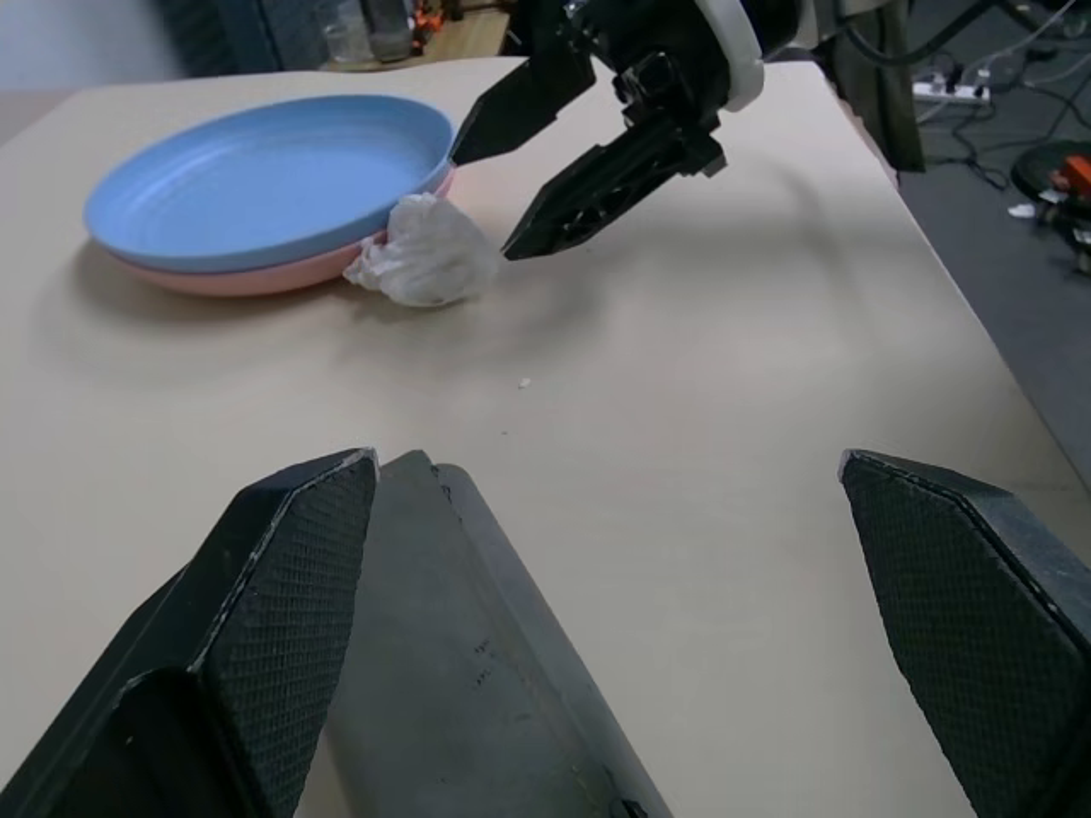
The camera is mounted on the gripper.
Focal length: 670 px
Question: Which side of the frame should the arm head for if it wants to avoid the pink plate near x=312, y=271: left or right?
Answer: right

Question: If the camera wanted to lean toward the pink plate near x=312, y=271, which way would it lean, right or left?
Answer: left

